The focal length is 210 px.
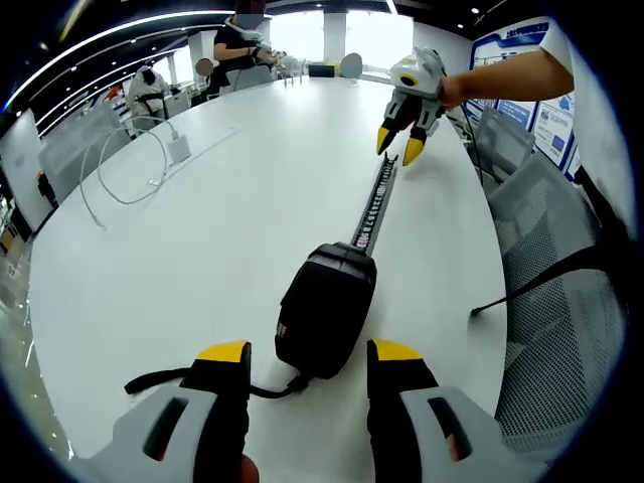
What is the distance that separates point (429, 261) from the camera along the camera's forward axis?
225mm

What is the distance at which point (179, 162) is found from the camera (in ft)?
1.226

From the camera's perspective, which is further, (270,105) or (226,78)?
(226,78)

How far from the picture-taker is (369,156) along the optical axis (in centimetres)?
37.7

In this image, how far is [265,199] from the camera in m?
0.285

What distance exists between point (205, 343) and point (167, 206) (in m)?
0.238

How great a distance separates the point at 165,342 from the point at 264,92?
116.3cm

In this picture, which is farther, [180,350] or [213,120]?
[213,120]

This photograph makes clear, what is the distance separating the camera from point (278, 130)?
46.2cm

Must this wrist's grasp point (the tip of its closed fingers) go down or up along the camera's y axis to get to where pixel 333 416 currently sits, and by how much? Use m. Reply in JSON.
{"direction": "down", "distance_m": 0.072}

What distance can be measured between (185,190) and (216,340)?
26.3cm

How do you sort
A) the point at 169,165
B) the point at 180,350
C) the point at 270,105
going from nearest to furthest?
the point at 180,350 → the point at 169,165 → the point at 270,105

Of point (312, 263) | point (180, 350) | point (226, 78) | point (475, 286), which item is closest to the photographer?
point (312, 263)

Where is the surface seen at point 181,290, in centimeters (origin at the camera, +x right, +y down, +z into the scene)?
(-14.6, 4.8, 19.3)

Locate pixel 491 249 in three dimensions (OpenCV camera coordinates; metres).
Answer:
(0.256, 0.005, 0.237)

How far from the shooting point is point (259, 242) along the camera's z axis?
23.7 centimetres

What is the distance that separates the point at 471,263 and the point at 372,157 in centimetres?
26.1

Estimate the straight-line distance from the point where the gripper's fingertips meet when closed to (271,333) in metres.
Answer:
0.075

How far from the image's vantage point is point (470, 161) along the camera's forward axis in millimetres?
423

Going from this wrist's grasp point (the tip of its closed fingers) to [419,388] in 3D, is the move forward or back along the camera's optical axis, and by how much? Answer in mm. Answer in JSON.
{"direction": "back", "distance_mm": 48}

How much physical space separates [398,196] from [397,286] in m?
0.152

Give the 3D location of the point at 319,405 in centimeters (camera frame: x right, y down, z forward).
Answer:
(0.2, 12.2, 13.1)

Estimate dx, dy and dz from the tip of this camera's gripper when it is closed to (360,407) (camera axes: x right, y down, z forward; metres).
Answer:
(0.030, 0.068, 0.014)

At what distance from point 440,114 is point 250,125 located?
1.547 feet

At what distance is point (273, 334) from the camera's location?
17.3 cm

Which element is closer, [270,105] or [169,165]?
[169,165]

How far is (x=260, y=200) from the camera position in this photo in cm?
28.4
